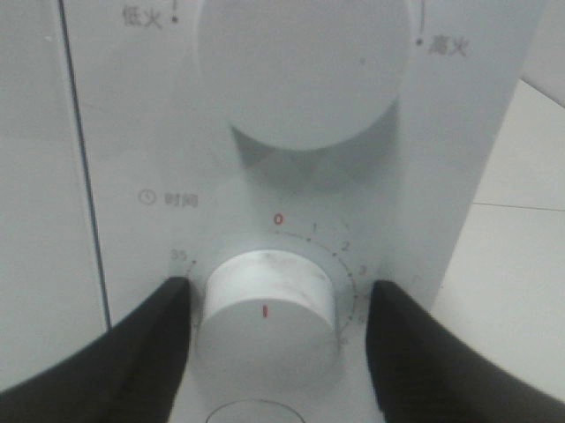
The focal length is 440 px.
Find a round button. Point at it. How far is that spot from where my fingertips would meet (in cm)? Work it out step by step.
Where the fingertips would meet: pixel (283, 309), depth ≈ 12.0 cm
Round button: pixel (301, 74), depth ≈ 7.5 cm
Forward = object depth - fingertip depth = 7.5 - 12.0 = -4.5 cm
Right of the fingertips ≈ 0.3 cm
Down from the fingertips ≈ -5.2 cm
Total distance = sqrt(forward^2 + right^2 + down^2) = sqrt((-4.5)^2 + 0.3^2 + (-5.2)^2) = 6.9 cm
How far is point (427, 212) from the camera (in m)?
0.107
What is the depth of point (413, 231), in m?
0.110
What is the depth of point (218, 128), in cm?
9.8
